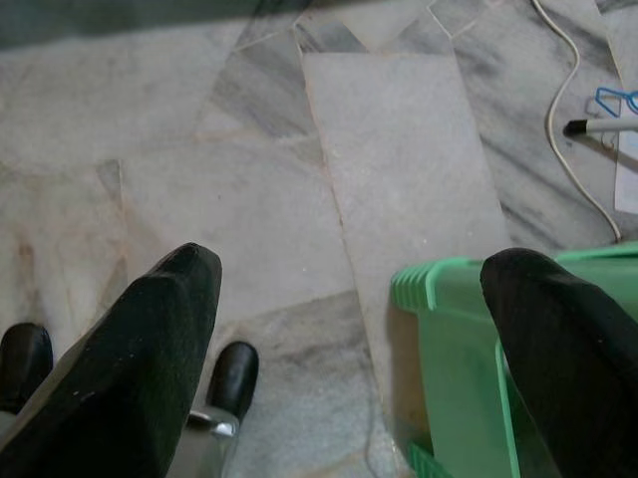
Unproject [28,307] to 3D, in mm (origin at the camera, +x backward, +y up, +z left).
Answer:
(-636, -116, 462)

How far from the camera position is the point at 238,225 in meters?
0.685

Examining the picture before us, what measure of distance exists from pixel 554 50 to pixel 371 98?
404 millimetres

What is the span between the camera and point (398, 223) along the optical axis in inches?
28.18

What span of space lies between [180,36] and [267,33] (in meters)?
0.157

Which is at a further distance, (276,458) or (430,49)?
(430,49)

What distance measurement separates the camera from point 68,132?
0.683m

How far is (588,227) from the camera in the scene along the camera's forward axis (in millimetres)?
765

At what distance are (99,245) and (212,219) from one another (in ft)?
0.616

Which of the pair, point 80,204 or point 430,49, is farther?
point 430,49

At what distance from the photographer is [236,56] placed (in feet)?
2.403

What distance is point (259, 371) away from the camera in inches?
25.62

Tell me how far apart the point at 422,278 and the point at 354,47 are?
47.3 centimetres

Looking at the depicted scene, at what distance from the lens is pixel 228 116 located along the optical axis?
713 mm

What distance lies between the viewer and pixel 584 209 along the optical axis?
769 mm

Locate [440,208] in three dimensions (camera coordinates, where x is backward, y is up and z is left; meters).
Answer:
(-0.730, 0.047, -0.217)

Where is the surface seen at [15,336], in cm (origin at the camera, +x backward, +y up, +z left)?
(-61.1, -15.5, 46.4)

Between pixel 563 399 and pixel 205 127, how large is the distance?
714 mm

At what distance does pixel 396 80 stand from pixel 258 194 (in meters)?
0.340

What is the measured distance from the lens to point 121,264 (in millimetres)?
658

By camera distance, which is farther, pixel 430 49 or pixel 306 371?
pixel 430 49
